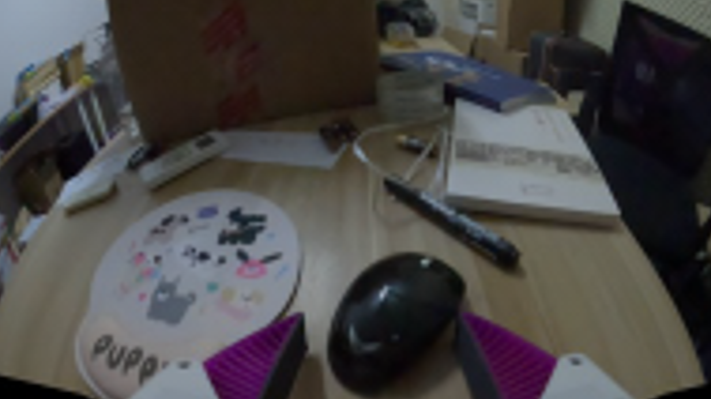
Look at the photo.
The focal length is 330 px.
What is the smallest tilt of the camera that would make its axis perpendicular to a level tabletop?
52°
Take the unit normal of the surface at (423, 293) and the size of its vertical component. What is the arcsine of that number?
73°
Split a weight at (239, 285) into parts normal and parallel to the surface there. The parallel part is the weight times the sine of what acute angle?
1°
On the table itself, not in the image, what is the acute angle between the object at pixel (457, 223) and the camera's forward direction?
33°
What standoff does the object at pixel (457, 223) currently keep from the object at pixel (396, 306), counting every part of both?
5 centimetres
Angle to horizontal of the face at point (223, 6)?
90°
